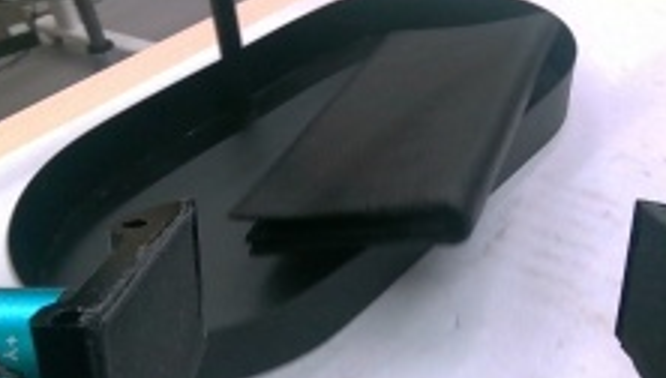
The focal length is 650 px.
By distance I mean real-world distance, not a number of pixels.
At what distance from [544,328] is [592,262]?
1.58 inches

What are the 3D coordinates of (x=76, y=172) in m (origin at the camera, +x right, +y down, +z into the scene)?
(-0.115, -0.007, 0.298)

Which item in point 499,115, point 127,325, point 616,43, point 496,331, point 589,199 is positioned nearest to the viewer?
point 127,325

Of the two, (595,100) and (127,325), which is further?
(595,100)

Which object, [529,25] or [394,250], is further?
[529,25]

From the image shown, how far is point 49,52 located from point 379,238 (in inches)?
76.23

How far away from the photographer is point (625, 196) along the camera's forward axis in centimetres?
27.8

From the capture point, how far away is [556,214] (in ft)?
0.898

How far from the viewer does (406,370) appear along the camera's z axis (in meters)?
0.221

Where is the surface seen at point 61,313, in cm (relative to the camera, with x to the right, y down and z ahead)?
(-3.0, 1.4, 7.2)

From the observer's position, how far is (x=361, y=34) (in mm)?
404

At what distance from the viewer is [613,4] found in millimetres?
423

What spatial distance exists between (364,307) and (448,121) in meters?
0.079

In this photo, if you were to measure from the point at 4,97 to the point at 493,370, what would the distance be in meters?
1.802

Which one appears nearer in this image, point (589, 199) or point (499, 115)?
point (499, 115)

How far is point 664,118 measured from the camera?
321 millimetres

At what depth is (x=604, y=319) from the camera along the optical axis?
0.749 feet

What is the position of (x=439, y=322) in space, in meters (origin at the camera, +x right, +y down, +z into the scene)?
(0.039, 0.049, 0.236)

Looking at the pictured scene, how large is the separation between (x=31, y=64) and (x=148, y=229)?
199.3 cm

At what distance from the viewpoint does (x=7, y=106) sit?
170.1 cm

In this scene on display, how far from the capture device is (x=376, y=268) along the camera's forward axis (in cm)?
23.7

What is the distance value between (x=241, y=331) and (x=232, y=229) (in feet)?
0.279

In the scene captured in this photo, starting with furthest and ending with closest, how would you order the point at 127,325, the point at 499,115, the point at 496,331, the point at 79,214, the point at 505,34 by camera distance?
the point at 505,34 > the point at 79,214 > the point at 499,115 > the point at 496,331 > the point at 127,325
